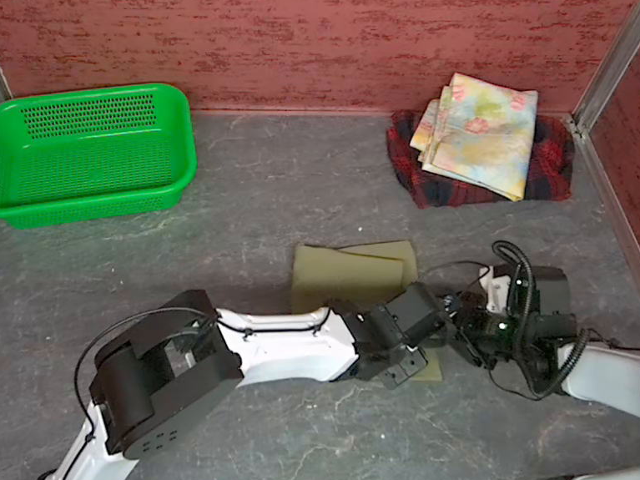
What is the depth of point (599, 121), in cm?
125.8
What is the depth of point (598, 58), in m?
1.18
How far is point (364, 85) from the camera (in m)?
1.22
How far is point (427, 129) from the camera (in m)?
1.12
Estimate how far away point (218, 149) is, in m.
1.19
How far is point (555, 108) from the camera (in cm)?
126.7
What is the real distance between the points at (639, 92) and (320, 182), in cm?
60.8
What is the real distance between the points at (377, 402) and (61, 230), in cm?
59.7
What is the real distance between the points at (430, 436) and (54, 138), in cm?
84.2
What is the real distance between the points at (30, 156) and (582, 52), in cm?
107.8
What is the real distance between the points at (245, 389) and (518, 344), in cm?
38.5
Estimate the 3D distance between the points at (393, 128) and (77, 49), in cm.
63.2
